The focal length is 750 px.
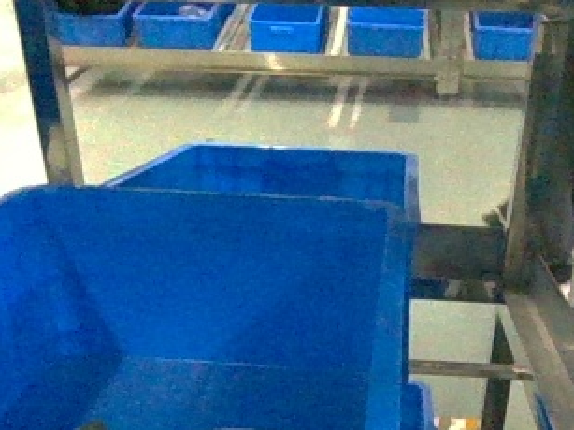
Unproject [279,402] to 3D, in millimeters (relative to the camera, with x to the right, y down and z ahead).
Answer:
(-6, 160, 627)

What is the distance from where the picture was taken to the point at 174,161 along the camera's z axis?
1.01 meters

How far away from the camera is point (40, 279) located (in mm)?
663

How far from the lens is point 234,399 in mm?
632

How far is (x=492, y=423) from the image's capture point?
1.11 metres

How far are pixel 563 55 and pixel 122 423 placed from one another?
2.256 ft

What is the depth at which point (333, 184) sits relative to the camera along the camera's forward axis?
1084 millimetres

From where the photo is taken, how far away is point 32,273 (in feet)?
2.13

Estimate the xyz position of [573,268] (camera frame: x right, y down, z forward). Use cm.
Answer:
(39.2, 7.3, 99.4)

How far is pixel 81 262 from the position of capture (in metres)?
0.67

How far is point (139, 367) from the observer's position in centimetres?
68.2

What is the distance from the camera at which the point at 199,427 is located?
1.955 ft

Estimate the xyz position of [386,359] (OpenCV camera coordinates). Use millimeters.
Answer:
(50, 74, 372)
